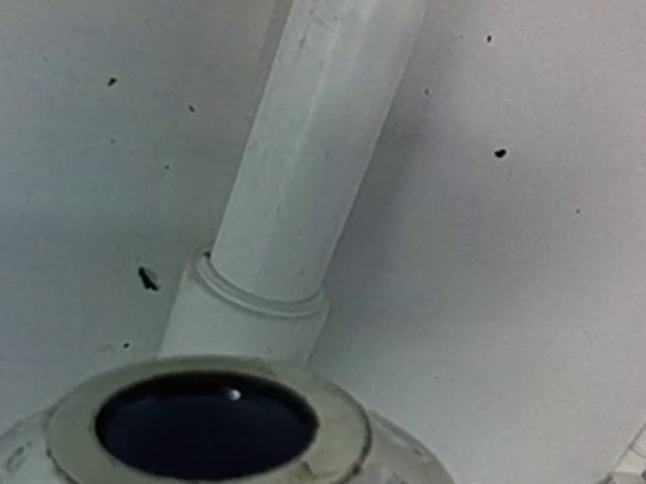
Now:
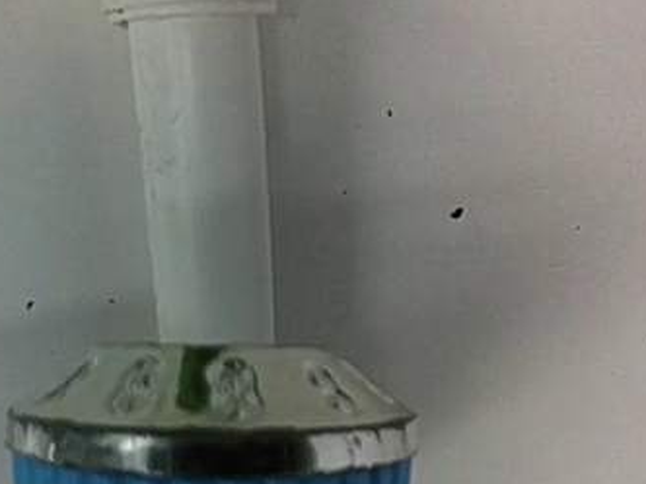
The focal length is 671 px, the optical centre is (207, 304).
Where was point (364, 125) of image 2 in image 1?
[465, 40]
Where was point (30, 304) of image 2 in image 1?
[112, 81]
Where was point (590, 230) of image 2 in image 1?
[584, 219]
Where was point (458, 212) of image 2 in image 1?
[501, 153]
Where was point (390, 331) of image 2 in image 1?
[406, 239]
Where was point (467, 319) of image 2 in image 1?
[466, 255]
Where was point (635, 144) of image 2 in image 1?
[644, 162]
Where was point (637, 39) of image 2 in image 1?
out of view
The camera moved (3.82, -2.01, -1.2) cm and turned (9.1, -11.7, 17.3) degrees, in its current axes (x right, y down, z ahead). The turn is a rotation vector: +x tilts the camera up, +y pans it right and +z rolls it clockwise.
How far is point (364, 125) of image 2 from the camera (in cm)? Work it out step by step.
Match in image 1: (465, 40)
Lens distortion: too large to triangulate
Estimated depth ≈ 16.4 cm
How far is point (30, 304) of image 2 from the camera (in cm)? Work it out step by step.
Match in image 1: (112, 81)
Lens distortion: too large to triangulate
Estimated depth ≈ 14.7 cm
